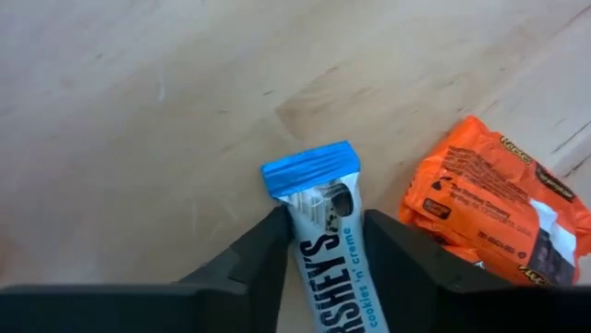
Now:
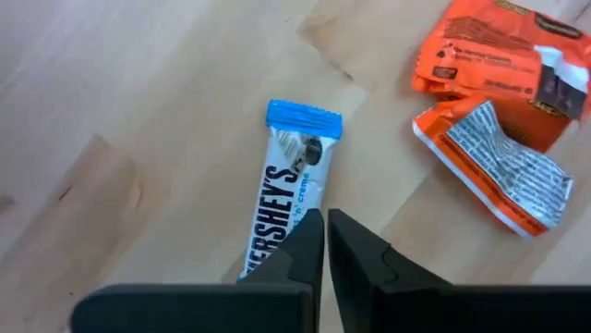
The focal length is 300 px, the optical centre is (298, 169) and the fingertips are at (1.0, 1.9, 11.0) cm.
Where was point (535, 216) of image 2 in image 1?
out of view
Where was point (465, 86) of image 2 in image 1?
[456, 232]
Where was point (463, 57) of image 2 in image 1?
[459, 198]
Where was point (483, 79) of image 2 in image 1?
[477, 229]
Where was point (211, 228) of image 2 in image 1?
out of view
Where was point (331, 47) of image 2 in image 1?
[309, 137]
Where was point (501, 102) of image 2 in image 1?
[492, 260]
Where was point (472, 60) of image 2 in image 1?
[469, 204]
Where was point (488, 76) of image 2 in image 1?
[482, 227]
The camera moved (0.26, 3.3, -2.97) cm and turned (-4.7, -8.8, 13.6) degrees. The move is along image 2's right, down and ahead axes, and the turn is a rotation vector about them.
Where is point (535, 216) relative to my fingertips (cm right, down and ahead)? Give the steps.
Match in image 1: out of view, so can't triangulate
Depth by eye ~ 12.5 cm
Right of the camera = (x - centre x) * depth / focal length = (535 - 298) * 12.5 / 300 = 9.9 cm
Down from the camera = (y - centre y) * depth / focal length = (216 - 169) * 12.5 / 300 = 2.0 cm
Offset = (right, down, depth) - fingertips = (9.9, 2.0, 12.5) - (1.0, 1.9, 11.0) = (8.9, 0.1, 1.5) cm
If I closed now, would that point be between the fingertips? no
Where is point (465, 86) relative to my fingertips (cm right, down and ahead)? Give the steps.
Match in image 1: (456, 232)
Lens distortion: small
Without the rotation = (456, 232) rotated by (4.7, 8.8, -13.6) degrees = (527, 164)
Shift in y = 164 - 86 = 78 px
Pixels from centre = 164 - 169 = -5 px
Depth = (focal length * move down - pixels from centre * move ahead) / shift = (300 * 3.3 - (-5) * (-2.97)) / 78 = (990 - 14.85) / 78 = 975.15 / 78 = 12.5 cm
Right of the camera = (x - centre x) * depth / focal length = (465 - 298) * 12.5 / 300 = 7.0 cm
Down from the camera = (y - centre y) * depth / focal length = (86 - 169) * 12.5 / 300 = -3.5 cm
Offset = (right, down, depth) - fingertips = (7.0, -3.5, 12.5) - (1.0, 1.9, 11.0) = (6.0, -5.4, 1.5) cm
If I closed now, would that point be between the fingertips? no
